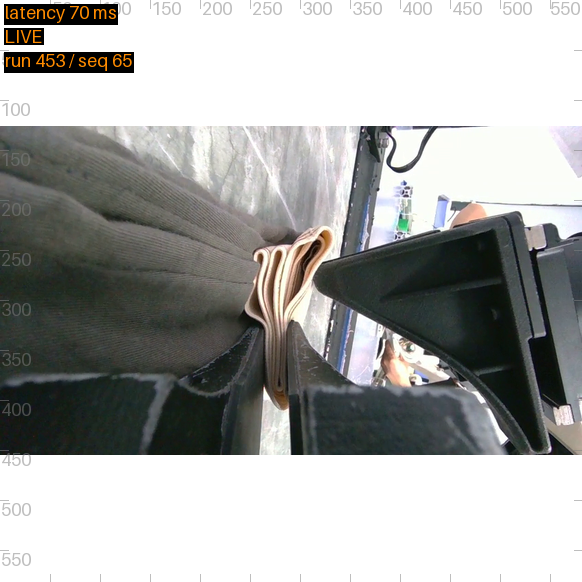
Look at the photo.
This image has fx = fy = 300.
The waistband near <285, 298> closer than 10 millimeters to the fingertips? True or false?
false

